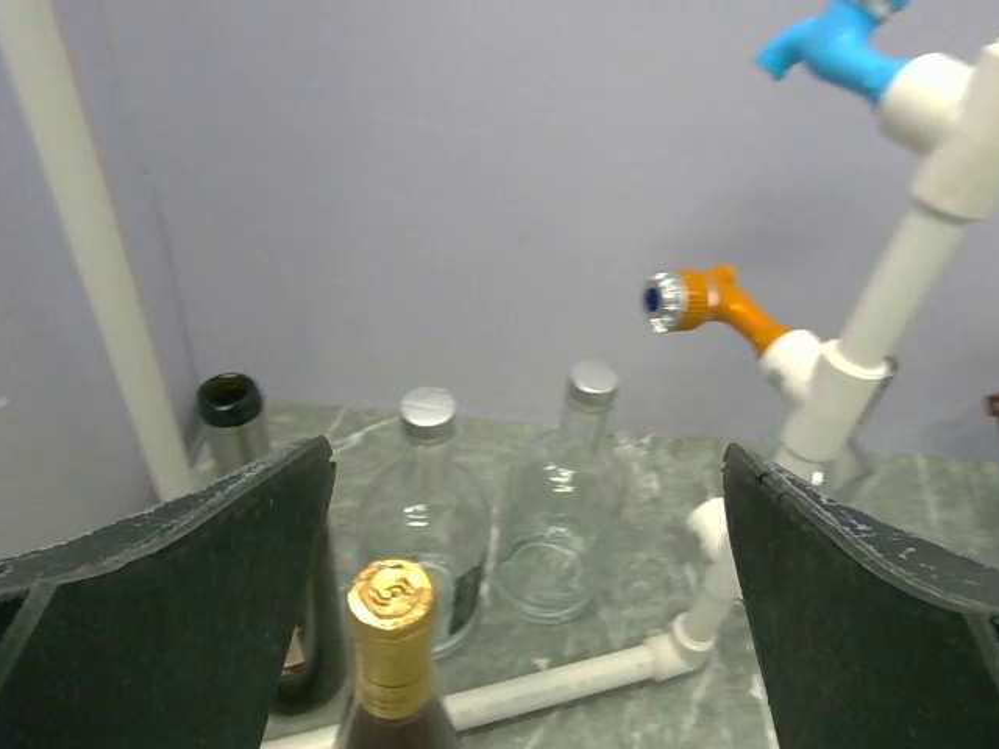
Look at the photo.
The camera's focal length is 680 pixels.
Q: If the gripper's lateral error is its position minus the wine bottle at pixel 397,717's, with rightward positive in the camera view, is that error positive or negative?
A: positive
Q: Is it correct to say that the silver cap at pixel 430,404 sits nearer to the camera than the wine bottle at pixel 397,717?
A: no
